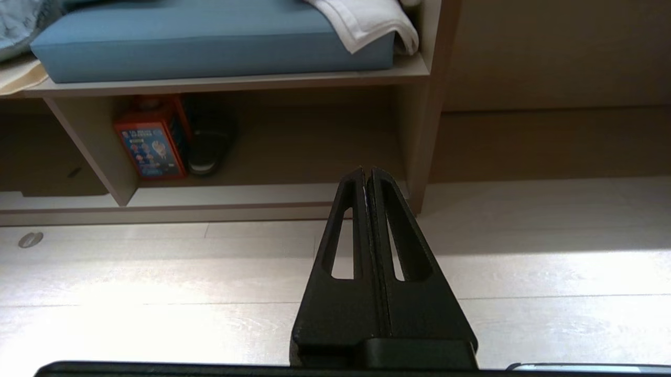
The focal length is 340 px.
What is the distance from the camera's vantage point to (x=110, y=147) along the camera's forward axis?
879mm

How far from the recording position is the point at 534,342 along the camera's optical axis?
0.715 metres

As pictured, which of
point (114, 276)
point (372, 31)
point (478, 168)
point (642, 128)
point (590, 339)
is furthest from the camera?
point (642, 128)

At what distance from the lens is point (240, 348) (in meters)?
0.728

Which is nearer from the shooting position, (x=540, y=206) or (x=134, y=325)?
(x=134, y=325)

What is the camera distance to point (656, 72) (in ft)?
3.914

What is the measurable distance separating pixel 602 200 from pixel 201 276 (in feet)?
3.690

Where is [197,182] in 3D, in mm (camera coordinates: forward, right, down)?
(988, -403, -26)

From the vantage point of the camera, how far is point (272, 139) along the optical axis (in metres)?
1.127

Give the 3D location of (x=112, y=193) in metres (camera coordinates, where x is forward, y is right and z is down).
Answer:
(0.905, -0.597, 0.007)

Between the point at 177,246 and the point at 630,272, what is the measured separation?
45.14 inches

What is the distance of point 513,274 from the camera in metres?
0.829

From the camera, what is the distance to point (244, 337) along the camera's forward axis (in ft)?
2.447

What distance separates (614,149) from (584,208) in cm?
32.7

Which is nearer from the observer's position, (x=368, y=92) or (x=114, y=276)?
(x=114, y=276)

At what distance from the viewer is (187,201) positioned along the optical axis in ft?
3.074

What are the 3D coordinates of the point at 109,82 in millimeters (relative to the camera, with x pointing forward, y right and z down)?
(699, -467, -224)

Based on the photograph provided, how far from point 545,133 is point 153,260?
1.303 m

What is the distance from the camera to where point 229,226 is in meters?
0.964

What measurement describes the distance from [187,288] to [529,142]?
1144 millimetres

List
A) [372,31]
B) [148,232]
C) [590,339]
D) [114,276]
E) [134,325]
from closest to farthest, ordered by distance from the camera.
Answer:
[372,31]
[590,339]
[134,325]
[114,276]
[148,232]

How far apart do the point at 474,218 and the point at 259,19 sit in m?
0.734

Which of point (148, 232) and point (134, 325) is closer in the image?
point (134, 325)
